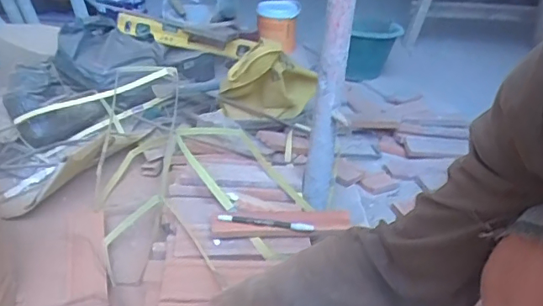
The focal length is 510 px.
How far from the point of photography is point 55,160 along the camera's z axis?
1161 mm

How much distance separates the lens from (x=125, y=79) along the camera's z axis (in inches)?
44.42

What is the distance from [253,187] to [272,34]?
95.5 cm

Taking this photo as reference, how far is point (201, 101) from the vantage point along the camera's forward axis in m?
1.313

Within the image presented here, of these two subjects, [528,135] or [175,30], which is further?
[175,30]

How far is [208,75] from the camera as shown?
157.7cm

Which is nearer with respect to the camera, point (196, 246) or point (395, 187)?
point (196, 246)

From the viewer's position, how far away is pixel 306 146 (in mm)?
1193

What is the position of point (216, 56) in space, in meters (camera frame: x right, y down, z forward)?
(-0.169, -0.295, 1.576)

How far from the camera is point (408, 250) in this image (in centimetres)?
38.9

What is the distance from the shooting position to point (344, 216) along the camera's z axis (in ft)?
2.786

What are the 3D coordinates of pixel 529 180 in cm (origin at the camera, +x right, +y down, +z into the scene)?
(14.4, 1.5, 28.6)

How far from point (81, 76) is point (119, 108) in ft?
0.370

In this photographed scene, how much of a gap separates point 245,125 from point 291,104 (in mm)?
122

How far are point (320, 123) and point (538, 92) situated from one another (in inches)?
22.55

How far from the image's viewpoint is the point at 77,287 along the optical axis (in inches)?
30.82

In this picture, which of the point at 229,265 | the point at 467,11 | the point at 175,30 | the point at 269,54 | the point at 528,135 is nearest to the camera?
the point at 528,135

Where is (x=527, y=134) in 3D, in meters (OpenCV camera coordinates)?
(0.136, -0.010, 0.273)

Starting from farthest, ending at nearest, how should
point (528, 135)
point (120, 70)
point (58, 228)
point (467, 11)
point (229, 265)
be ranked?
point (467, 11) > point (120, 70) > point (58, 228) > point (229, 265) > point (528, 135)

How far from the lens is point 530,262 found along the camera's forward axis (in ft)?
0.910

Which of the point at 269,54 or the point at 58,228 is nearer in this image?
the point at 58,228

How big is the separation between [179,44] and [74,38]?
42.6cm

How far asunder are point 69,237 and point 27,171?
27.6 cm
